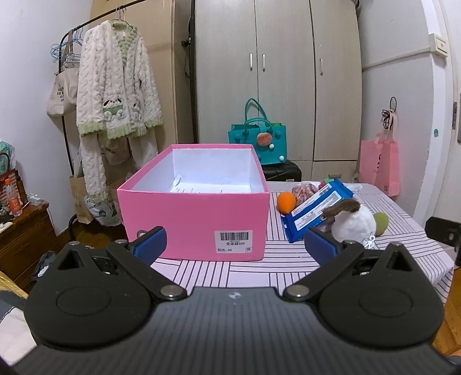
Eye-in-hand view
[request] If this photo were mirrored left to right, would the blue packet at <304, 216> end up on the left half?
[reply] yes
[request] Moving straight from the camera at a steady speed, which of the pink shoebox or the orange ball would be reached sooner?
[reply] the pink shoebox
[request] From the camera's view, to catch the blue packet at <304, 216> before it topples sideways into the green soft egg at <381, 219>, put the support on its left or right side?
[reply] right
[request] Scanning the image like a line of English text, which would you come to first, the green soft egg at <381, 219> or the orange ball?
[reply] the orange ball
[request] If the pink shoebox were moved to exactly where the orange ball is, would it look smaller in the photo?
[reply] yes
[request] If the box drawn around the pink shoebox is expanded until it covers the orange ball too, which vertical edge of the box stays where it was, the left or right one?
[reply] left
